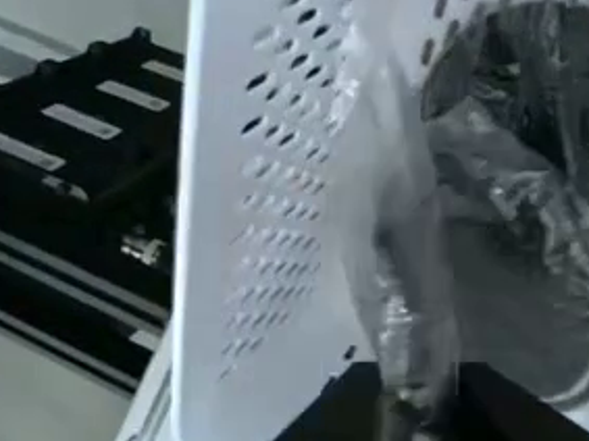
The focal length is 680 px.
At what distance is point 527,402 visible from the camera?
84mm

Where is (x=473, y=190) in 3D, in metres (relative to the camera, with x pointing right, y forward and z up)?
(0.050, 0.185, 0.008)

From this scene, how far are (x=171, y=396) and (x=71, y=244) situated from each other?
13.4cm

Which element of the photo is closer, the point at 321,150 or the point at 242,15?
the point at 242,15

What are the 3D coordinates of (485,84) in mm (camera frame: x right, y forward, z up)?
(52, 184, 37)

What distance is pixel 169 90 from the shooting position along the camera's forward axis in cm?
43.0

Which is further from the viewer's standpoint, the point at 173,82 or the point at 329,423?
the point at 173,82

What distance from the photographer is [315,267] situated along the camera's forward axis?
0.726ft

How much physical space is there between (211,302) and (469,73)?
93 millimetres

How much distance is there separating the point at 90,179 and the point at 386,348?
271 millimetres

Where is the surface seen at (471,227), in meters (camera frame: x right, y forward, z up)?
(0.052, 0.194, -0.002)

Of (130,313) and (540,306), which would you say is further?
(130,313)

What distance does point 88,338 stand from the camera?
332 mm

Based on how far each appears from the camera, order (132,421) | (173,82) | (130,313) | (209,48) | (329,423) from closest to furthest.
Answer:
(329,423)
(209,48)
(132,421)
(130,313)
(173,82)

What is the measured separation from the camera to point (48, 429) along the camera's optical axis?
2.046 meters

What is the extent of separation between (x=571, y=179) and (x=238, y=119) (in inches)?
3.62

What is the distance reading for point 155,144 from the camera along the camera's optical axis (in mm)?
379

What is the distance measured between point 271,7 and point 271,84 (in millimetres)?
18

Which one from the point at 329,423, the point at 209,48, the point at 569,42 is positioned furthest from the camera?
the point at 569,42

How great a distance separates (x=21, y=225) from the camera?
325 mm

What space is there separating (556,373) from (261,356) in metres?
0.091

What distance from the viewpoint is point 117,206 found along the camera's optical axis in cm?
33.8

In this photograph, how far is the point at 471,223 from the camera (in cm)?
19.1
